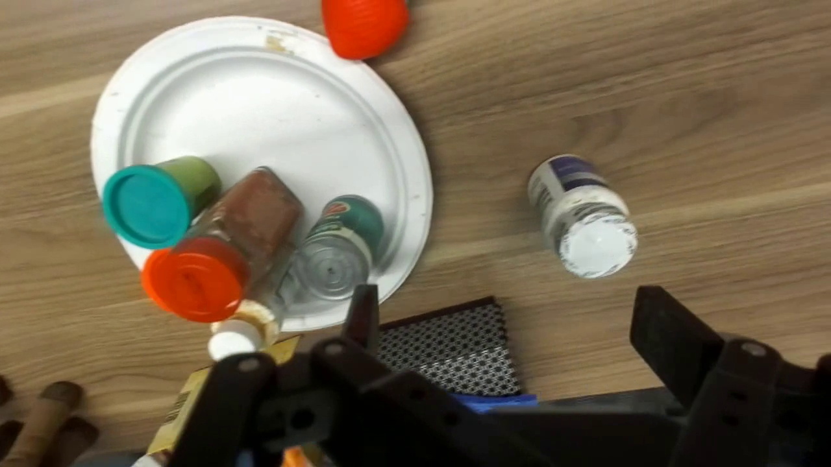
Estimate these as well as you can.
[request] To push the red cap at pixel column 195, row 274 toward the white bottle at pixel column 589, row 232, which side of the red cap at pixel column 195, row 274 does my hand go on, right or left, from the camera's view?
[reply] left
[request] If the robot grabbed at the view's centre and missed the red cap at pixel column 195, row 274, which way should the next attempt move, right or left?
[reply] left
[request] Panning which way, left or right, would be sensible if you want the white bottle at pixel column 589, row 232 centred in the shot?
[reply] right
